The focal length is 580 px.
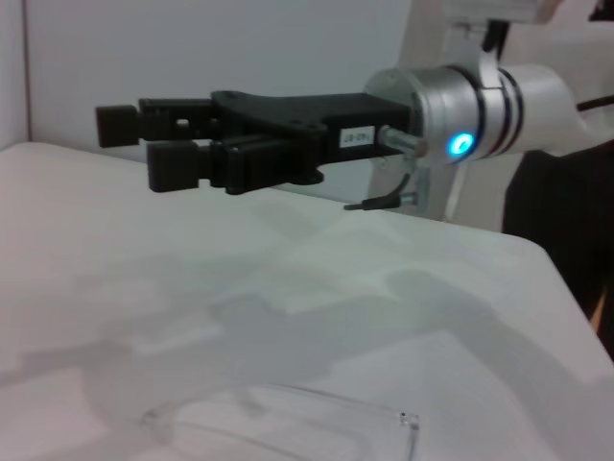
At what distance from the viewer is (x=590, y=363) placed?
445 millimetres

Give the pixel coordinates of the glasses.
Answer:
[289, 423]

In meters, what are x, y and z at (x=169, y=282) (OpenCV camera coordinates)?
(-0.100, 0.038, 0.448)

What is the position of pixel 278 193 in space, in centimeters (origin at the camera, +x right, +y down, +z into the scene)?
(-2.4, -4.4, 64.3)

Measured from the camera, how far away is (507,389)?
400mm

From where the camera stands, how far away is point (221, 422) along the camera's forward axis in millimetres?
330

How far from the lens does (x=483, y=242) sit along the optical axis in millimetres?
613

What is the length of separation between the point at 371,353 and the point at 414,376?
33mm

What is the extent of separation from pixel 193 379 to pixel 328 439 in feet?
0.292

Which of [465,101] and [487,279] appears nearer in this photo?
[465,101]

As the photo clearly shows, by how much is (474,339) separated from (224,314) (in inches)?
7.50

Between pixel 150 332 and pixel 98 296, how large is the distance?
0.056m

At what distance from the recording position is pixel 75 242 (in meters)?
0.478

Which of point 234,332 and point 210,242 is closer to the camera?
point 234,332

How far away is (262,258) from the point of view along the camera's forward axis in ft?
1.654

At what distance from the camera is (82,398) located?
12.97 inches

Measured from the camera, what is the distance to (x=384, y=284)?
0.499m

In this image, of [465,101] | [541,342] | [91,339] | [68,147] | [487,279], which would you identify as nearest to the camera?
[465,101]
